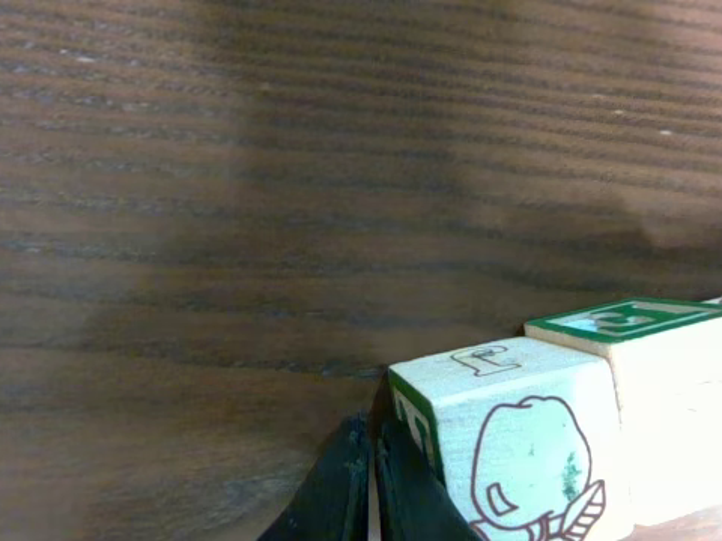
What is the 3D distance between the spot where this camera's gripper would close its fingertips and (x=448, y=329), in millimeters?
28

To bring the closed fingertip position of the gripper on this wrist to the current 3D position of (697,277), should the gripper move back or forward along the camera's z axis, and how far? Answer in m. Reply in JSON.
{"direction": "forward", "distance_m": 0.019}

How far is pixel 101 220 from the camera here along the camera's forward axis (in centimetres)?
8.7

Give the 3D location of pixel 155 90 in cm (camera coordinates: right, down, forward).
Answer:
(-3.7, -3.2, 8.8)

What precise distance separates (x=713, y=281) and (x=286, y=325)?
0.102 meters

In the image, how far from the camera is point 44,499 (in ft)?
0.284

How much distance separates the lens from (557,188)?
105 mm

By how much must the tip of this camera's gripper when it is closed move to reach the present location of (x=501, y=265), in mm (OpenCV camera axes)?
(28, -35, 8)

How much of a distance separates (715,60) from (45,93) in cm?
14.3

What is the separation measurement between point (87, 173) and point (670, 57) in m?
0.126

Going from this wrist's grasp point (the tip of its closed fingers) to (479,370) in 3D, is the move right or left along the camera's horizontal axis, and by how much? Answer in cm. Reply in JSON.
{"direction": "right", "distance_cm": 1.9}

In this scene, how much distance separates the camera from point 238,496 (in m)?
0.093

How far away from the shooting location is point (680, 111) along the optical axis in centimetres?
11.1

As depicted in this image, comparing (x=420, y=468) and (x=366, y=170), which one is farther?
(x=366, y=170)

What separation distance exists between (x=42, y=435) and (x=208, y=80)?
0.228 ft

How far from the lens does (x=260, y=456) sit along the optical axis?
9.4 centimetres

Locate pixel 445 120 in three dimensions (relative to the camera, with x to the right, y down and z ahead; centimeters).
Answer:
(1.7, -3.1, 10.0)

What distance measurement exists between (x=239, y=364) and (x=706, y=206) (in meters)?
0.113

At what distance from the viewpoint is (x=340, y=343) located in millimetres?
96

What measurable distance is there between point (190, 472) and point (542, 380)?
0.065 metres

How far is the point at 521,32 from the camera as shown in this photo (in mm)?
102

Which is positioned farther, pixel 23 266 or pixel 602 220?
pixel 602 220

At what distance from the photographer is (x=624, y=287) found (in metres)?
0.110

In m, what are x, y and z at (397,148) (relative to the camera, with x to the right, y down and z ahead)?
(0.007, -0.025, 0.098)

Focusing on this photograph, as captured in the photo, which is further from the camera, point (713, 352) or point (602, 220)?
point (602, 220)
